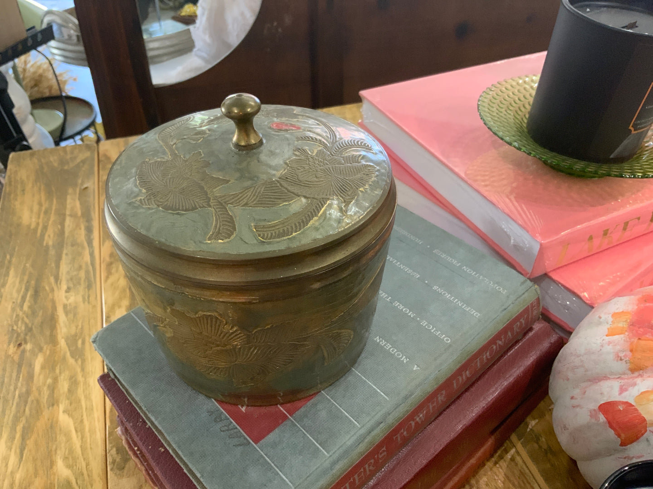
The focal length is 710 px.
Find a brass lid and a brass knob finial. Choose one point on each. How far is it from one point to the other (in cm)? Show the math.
Brass lid: at (247, 182), depth ≈ 34.1 cm
Brass knob finial: at (243, 120), depth ≈ 34.7 cm
Gap in the image plane ≈ 3.1 cm
Depth gap = 34.7 - 34.1 = 0.6 cm
Straight-line distance = √(gap in the image plane² + depth gap²) = √(3.1² + 0.6²) = 3.2 cm
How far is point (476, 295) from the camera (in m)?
0.473
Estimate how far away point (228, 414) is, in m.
0.409
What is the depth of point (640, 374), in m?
0.394
